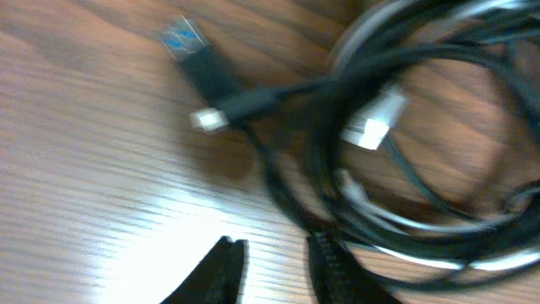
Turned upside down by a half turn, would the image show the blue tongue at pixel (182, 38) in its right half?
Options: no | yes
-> yes
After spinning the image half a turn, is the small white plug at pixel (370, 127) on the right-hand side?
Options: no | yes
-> no
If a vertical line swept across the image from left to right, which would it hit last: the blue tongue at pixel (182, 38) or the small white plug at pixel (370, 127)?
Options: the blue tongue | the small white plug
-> the small white plug
